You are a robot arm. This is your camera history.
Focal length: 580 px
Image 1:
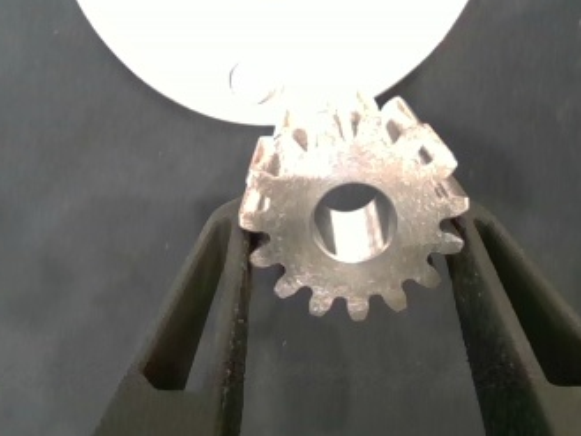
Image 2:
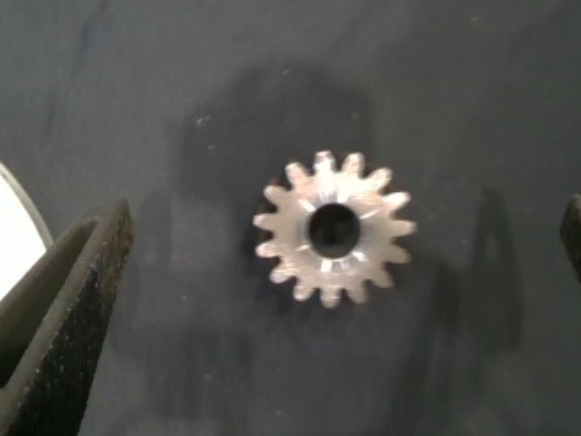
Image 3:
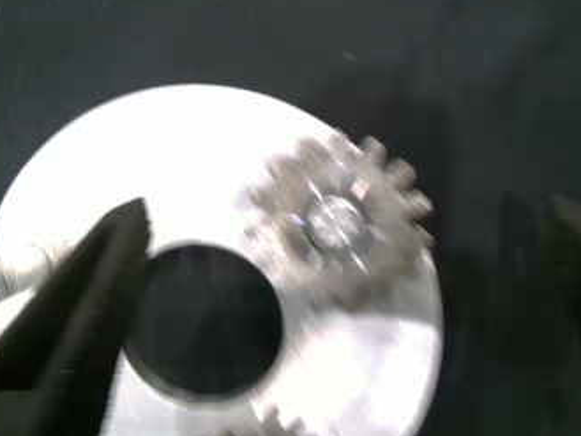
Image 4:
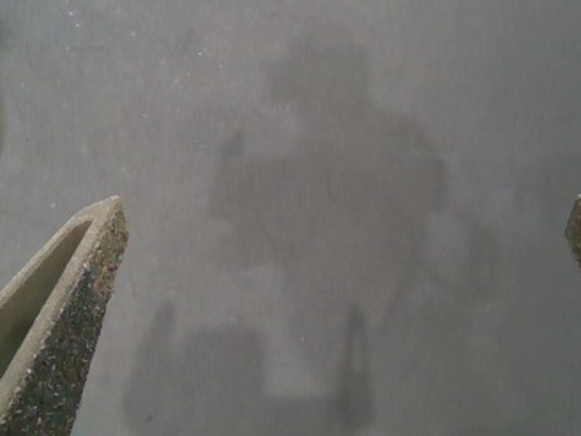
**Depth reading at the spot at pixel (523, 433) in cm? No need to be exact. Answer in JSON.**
{"result_cm": 32}

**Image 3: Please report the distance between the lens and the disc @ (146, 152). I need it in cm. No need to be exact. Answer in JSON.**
{"result_cm": 16}

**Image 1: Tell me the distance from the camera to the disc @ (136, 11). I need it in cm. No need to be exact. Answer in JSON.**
{"result_cm": 19}

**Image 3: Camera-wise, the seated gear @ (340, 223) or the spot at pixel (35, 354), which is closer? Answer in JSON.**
{"result": "spot at pixel (35, 354)"}

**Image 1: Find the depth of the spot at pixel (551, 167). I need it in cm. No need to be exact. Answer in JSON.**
{"result_cm": 19}

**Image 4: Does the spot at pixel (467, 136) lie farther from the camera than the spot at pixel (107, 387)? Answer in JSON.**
{"result": true}

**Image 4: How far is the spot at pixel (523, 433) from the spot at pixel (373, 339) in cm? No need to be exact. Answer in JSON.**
{"result_cm": 10}

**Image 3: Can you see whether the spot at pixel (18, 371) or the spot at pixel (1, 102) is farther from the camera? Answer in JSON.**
{"result": "spot at pixel (1, 102)"}

